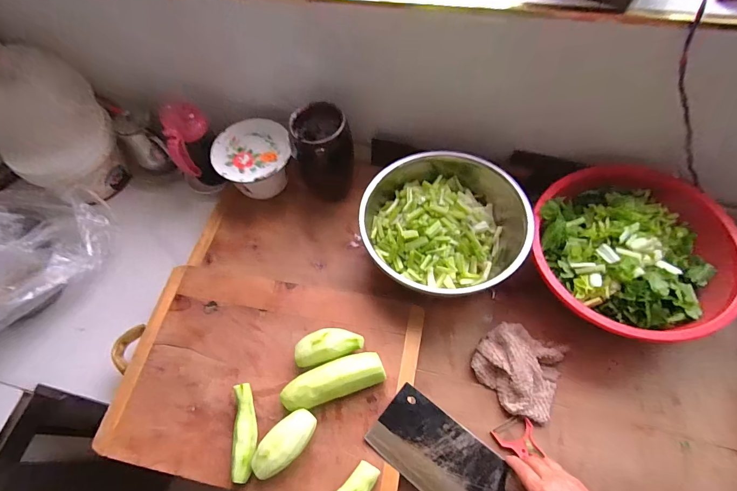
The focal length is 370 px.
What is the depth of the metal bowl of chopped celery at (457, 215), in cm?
58.6
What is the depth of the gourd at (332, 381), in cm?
51.1
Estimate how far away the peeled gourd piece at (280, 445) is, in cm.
48.5
